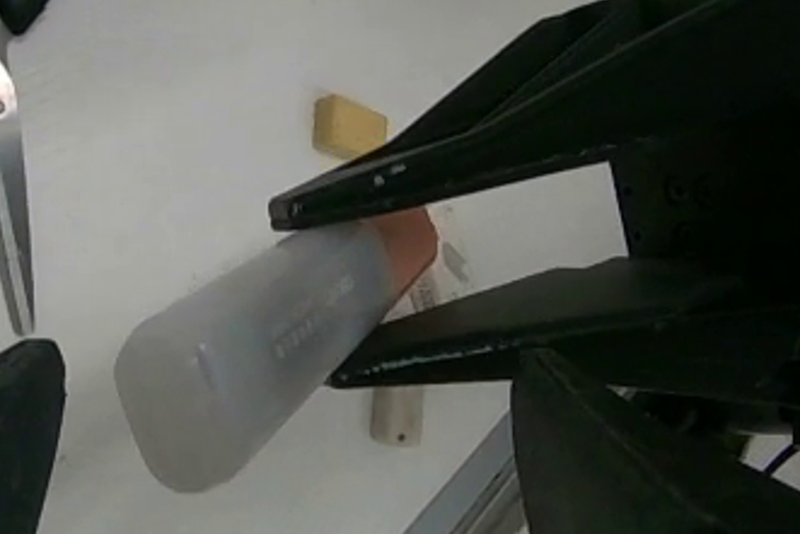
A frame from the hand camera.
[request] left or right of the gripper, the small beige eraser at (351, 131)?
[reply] right
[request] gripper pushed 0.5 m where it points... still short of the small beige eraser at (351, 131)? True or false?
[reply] false
